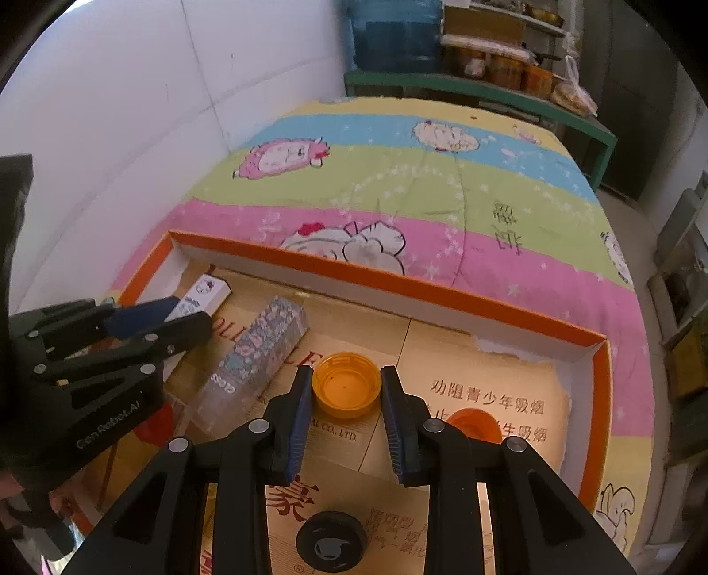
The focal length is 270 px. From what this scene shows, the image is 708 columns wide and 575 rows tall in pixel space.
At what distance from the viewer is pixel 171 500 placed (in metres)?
0.039

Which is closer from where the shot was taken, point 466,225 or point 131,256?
point 466,225

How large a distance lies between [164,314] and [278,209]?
0.129 metres

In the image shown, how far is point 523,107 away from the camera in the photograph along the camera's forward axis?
46.2 cm

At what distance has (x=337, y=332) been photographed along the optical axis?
5.82 inches

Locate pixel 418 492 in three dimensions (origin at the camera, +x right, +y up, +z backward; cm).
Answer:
(3.1, -8.4, -9.7)

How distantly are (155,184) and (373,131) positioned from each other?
27.7 centimetres

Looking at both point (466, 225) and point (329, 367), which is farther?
point (466, 225)

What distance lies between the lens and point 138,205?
0.734ft

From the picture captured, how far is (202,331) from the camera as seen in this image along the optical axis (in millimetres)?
142

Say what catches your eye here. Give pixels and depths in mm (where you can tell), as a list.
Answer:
- black cap (332,546)
- orange bottle cap (346,390): 113 mm

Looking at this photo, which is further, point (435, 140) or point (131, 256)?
point (435, 140)

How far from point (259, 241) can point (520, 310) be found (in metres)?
0.181

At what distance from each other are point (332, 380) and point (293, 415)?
0.038 m

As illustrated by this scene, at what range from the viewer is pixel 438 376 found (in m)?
0.129

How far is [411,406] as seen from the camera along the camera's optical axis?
8.7 cm

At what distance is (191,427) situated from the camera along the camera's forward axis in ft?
0.390

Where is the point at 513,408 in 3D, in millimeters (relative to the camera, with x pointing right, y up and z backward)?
(83, -53, -113)
